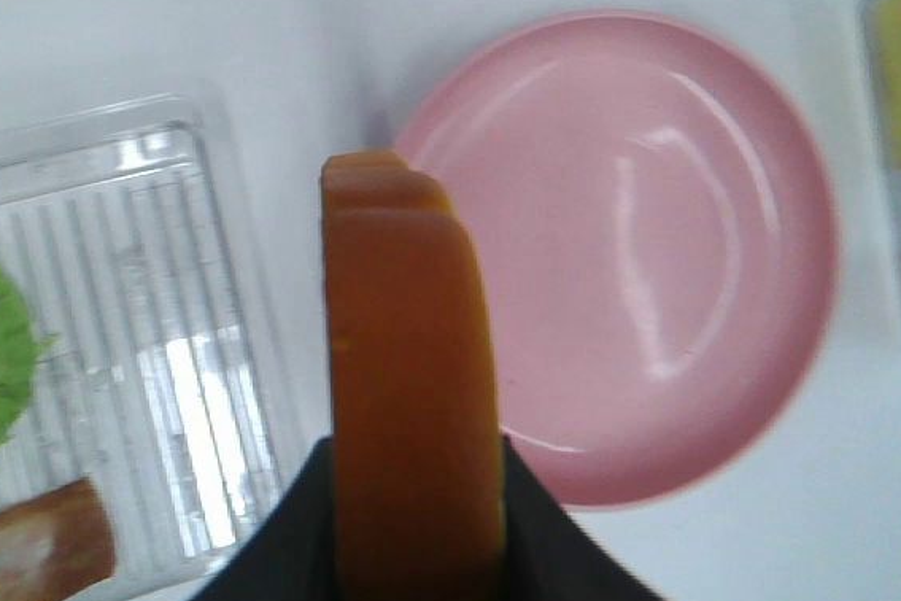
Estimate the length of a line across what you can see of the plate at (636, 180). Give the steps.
Physical size ≈ 20.3 cm
Opposite edges: (558, 17), (725, 462)
Size in the image = sqrt((725 - 558)^2 + (462 - 17)^2) = 475 px
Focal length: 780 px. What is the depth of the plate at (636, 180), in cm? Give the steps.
Depth = focal length * physical size / size in the image = 780 * 20.3 / 475 = 33.3 cm
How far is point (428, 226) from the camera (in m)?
0.092
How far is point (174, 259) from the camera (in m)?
0.332
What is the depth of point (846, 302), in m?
0.376
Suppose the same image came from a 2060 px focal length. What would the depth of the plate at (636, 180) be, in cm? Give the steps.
Depth = focal length * physical size / size in the image = 2060 * 20.3 / 475 = 88.0 cm
